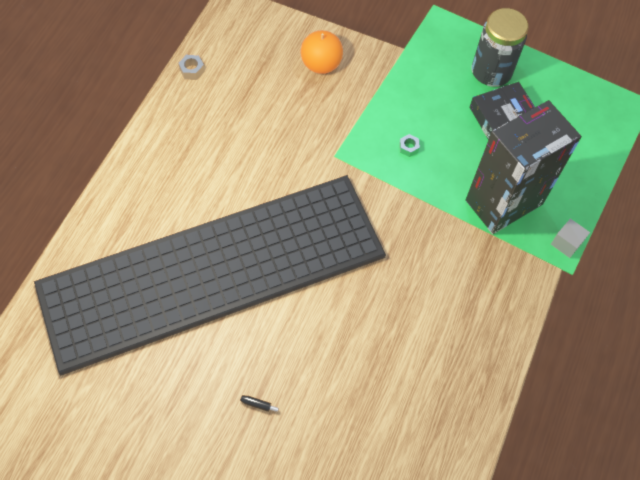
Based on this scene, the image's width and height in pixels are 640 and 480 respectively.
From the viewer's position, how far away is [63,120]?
6.716 ft

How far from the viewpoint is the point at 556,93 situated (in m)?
1.184

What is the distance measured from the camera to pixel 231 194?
1.099 metres

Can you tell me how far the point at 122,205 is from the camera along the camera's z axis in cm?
108.7

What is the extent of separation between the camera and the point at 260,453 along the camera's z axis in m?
0.947

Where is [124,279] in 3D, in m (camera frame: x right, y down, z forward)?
(-0.248, 0.050, 1.022)

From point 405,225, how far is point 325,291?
14.5cm

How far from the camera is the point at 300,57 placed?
120.4 centimetres

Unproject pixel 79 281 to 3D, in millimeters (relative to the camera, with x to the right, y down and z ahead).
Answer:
(-305, 53, 1019)

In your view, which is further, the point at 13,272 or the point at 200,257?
the point at 13,272

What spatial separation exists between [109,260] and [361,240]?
326mm

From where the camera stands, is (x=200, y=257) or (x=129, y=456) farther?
(x=200, y=257)

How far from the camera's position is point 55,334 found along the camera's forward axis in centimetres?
99.1

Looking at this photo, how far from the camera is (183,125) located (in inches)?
45.12

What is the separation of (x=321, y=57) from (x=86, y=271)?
44.1 cm

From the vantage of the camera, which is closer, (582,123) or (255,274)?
(255,274)

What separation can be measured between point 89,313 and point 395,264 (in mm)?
395
